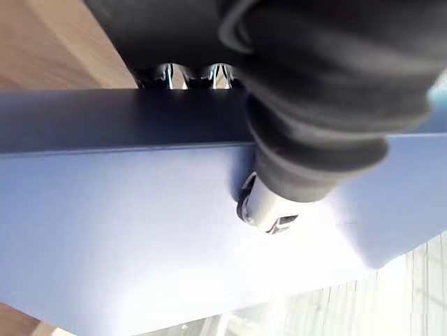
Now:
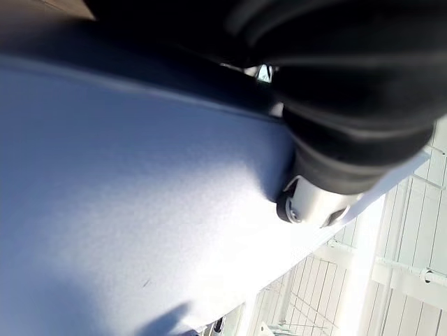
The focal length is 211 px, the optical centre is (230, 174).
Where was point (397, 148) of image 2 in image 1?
on the gripper
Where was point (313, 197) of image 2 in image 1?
moved
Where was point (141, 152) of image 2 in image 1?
out of view
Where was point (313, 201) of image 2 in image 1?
moved
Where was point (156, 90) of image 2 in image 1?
moved
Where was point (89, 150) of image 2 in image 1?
out of view
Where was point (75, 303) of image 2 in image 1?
out of view
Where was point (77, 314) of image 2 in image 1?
out of view
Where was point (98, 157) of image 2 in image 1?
out of view
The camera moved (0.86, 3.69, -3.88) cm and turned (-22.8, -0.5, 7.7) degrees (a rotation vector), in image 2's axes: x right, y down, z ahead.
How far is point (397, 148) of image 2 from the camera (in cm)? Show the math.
Match in image 1: it moves with the camera, so can't triangulate
Estimated depth: about 5.3 cm
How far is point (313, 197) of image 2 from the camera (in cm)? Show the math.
Match in image 1: it moved, so can't triangulate
Estimated depth: about 7.6 cm
